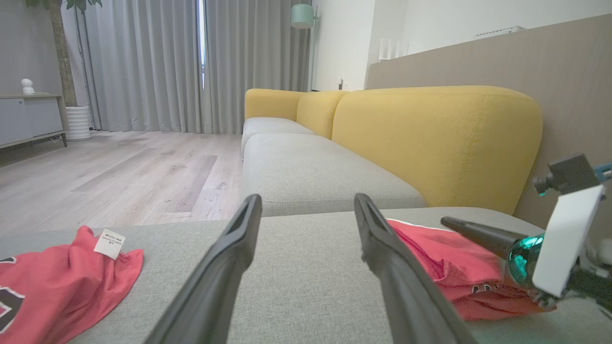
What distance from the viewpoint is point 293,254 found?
0.32 m

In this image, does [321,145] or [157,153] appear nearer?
[321,145]

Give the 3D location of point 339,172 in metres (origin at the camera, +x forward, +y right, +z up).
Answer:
(0.779, 0.112, -0.003)

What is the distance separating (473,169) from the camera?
67.8 centimetres

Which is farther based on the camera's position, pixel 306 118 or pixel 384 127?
pixel 306 118

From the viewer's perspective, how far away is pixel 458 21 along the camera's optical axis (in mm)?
1362

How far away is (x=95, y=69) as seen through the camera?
9.703 ft

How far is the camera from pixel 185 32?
311.7 cm

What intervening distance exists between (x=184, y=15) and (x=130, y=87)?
1.19 m

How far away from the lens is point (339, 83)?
2400mm

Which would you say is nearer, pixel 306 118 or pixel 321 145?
pixel 321 145

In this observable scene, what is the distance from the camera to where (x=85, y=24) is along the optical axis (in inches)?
110.44

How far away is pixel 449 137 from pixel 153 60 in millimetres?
3691

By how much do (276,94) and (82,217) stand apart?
2.17 metres

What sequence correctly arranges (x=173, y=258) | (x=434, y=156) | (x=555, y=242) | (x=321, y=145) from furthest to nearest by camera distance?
1. (x=321, y=145)
2. (x=434, y=156)
3. (x=173, y=258)
4. (x=555, y=242)

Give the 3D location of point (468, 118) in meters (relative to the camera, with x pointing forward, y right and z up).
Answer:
(0.671, 0.469, 0.155)

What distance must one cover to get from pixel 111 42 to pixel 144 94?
2.311 feet

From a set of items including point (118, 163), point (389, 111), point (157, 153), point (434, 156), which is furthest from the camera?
point (157, 153)

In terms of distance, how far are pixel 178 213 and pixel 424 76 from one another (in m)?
1.48

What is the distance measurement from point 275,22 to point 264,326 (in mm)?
3868

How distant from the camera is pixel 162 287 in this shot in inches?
9.80

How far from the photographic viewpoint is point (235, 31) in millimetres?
3252

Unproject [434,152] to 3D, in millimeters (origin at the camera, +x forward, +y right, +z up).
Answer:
(766, 422, 64)
